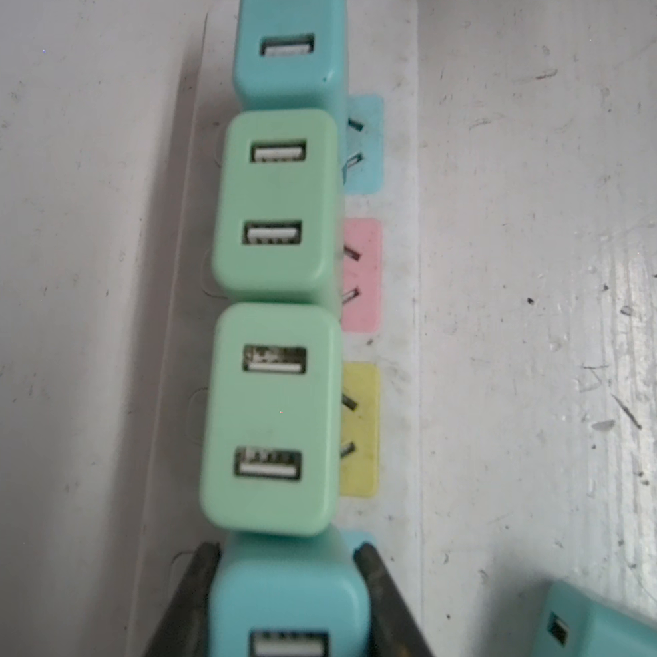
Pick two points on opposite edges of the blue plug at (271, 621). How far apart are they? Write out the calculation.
True size: about 2.5 cm
Edge pixels: (209, 621), (369, 621)
Apparent size = 369 - 209 = 160 px
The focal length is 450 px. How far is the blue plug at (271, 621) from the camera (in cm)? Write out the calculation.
Distance = focal length * true size / apparent size = 450 * 2.5 / 160 = 7.0 cm
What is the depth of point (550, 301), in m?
0.15
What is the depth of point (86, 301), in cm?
18.1
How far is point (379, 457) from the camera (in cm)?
12.1
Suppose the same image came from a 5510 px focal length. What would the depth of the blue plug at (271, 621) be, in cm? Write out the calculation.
Distance = focal length * true size / apparent size = 5510 * 2.5 / 160 = 86.1 cm
